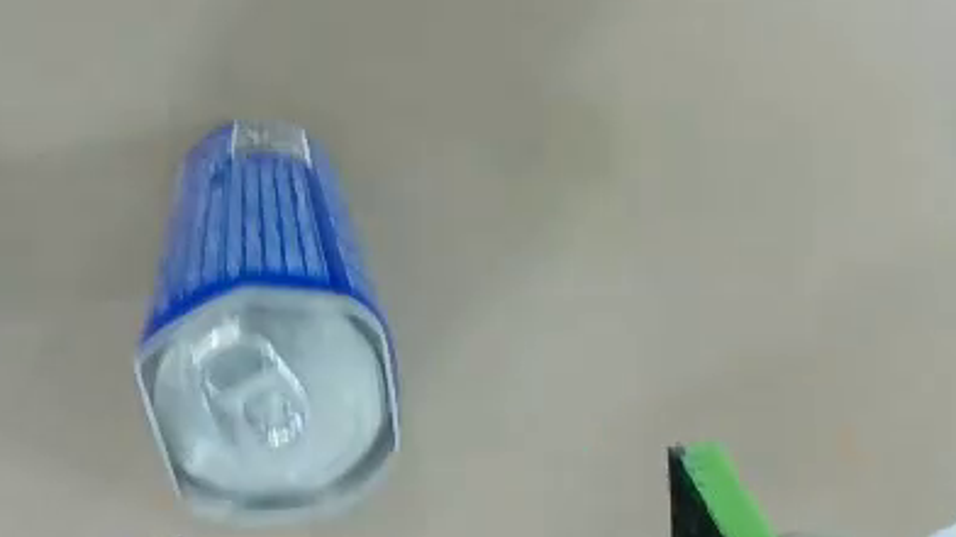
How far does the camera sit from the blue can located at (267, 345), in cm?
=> 15.9 cm
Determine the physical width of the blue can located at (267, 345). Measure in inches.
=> 1.8 in
